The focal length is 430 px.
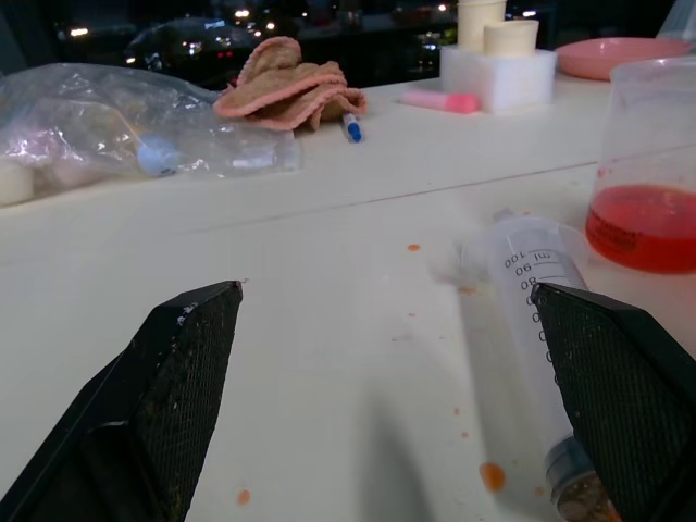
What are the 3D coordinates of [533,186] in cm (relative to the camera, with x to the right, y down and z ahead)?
(14.6, -6.1, 33.5)

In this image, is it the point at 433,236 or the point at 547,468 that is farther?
the point at 433,236

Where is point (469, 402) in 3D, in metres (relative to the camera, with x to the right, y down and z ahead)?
(0.049, 0.056, 0.174)

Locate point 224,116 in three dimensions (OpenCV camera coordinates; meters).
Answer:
(-0.140, -0.168, 0.487)

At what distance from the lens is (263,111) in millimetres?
491

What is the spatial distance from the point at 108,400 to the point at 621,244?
0.254m

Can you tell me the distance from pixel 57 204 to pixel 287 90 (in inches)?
10.21

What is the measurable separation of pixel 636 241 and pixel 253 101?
387 millimetres

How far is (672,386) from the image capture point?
0.062 meters

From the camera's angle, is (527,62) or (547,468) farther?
(527,62)

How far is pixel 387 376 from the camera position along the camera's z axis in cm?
19.0

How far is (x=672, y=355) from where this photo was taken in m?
0.067

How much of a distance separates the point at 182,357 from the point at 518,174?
346 millimetres

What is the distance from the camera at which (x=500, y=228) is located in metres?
0.220

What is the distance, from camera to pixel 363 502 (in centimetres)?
14.4

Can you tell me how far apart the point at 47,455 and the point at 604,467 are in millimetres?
87

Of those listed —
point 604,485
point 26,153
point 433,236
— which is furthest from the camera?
point 26,153

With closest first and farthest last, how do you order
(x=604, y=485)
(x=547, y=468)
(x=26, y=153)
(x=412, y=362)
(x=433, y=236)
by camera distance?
(x=604, y=485) < (x=547, y=468) < (x=412, y=362) < (x=433, y=236) < (x=26, y=153)

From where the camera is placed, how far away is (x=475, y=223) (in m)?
0.295

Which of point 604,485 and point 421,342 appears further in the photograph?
point 421,342

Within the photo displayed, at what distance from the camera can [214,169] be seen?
43.2 cm

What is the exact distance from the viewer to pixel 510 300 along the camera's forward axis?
0.608 ft

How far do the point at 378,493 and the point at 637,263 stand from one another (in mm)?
186
